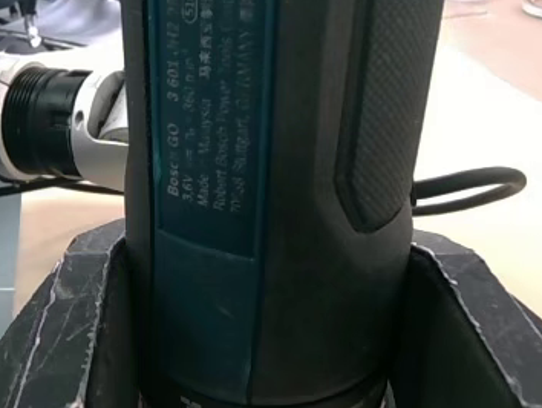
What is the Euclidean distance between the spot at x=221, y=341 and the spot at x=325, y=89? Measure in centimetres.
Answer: My estimate is 3.2 centimetres.
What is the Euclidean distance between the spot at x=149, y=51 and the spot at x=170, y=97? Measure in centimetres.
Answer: My estimate is 0.5 centimetres.
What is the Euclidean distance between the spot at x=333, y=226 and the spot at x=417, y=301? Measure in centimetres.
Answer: My estimate is 2.1 centimetres.
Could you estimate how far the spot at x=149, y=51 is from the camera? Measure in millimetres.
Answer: Estimated at 61 millimetres.
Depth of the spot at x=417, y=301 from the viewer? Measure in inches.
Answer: Approximately 3.1 inches.
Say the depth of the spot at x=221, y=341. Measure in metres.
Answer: Roughly 0.072 metres.
